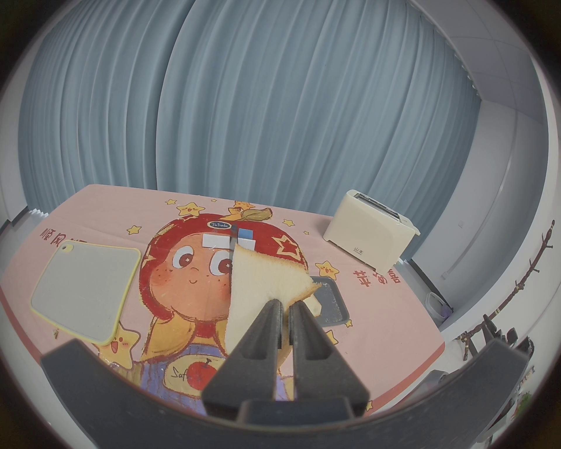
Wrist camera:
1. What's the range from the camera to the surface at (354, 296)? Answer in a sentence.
It's 30.0 cm away.
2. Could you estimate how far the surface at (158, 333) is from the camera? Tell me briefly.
Roughly 14.7 cm from the viewpoint.
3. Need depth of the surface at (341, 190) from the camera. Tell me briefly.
Looks like 114.5 cm.
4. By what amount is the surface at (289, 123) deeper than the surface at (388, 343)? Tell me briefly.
Just about 59.9 cm.
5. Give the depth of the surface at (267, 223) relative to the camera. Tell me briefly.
Roughly 45.9 cm.
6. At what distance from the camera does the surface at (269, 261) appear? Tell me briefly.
9.7 cm or so.
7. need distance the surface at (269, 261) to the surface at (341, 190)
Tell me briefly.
Looks like 119.4 cm.
